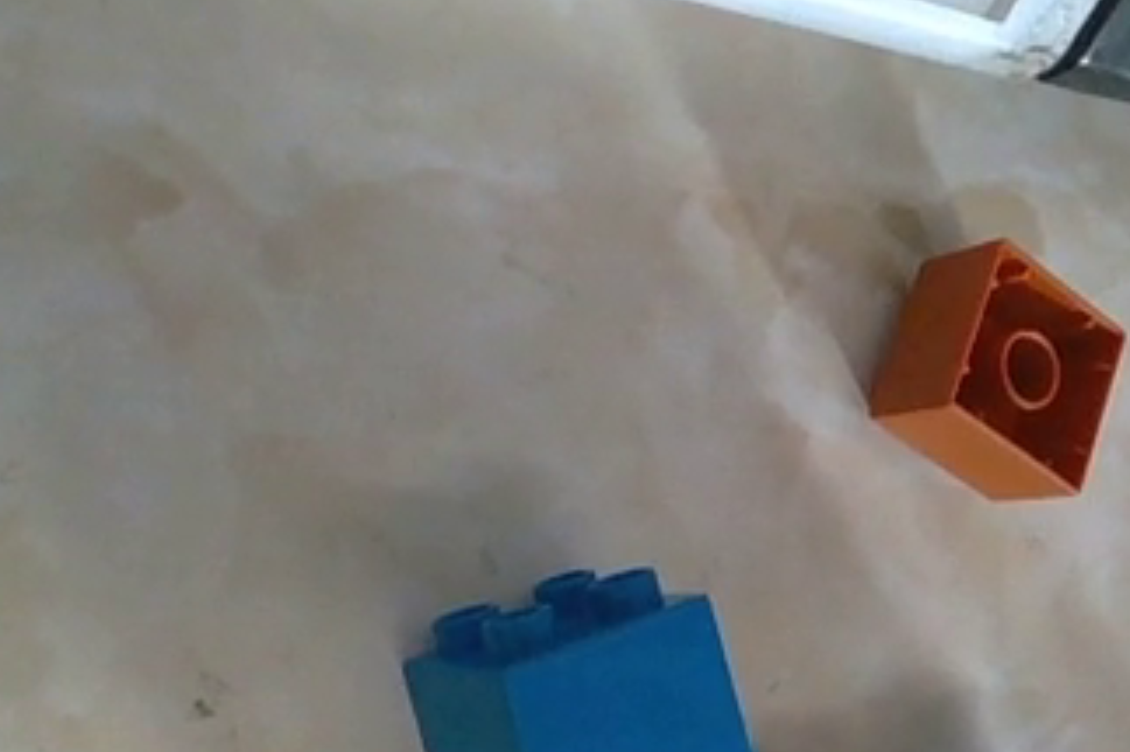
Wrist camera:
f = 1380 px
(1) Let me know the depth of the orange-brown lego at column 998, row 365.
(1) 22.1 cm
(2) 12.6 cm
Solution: 1
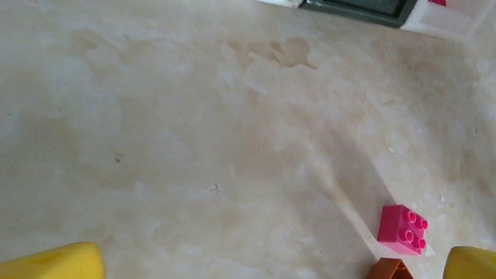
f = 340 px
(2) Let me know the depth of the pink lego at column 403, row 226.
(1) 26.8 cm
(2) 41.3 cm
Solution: 1
